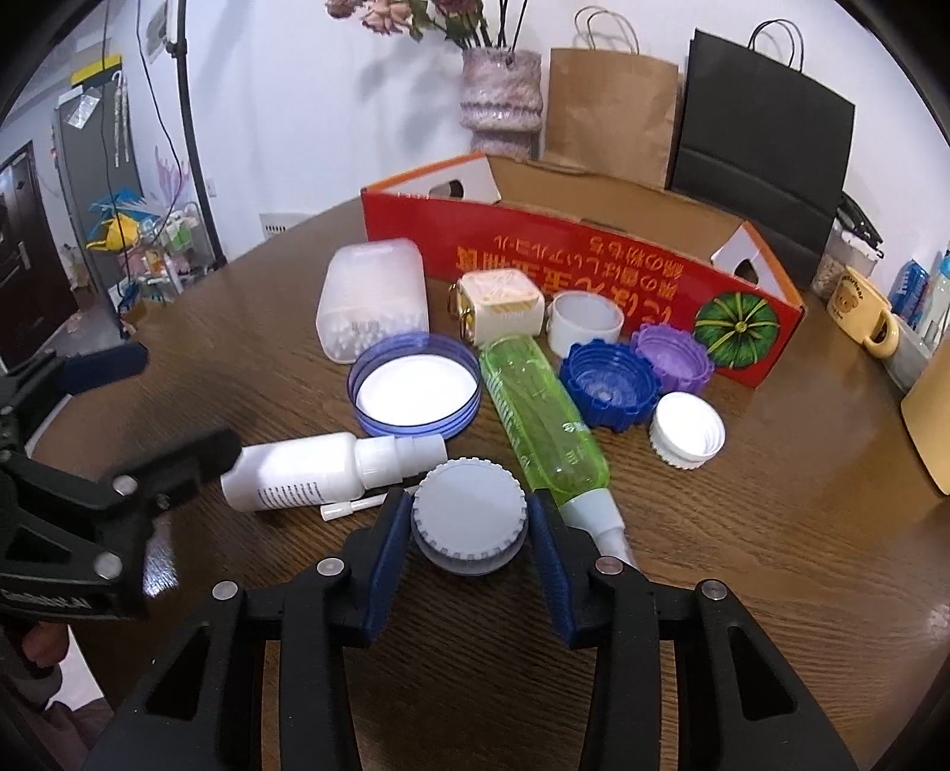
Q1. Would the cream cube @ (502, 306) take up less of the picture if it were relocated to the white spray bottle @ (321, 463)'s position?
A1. no

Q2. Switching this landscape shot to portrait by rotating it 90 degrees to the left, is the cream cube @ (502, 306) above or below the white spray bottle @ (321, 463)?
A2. above

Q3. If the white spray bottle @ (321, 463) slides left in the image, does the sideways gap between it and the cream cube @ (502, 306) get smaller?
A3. no

